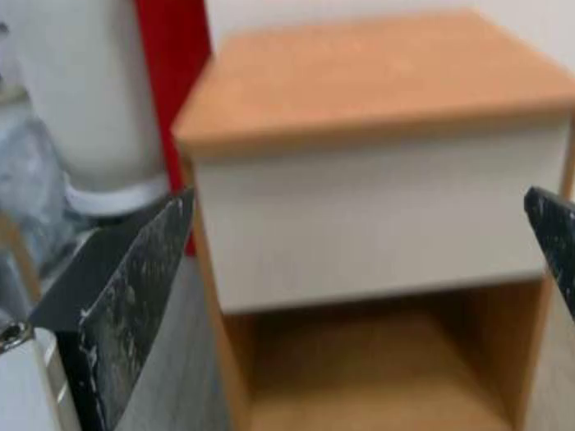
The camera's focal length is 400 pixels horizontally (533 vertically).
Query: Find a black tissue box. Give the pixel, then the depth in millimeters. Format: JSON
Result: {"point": null, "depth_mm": null}
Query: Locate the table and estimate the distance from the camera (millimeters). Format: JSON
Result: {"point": [379, 198], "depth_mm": 386}
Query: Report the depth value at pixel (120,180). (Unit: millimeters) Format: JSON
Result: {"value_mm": 1038}
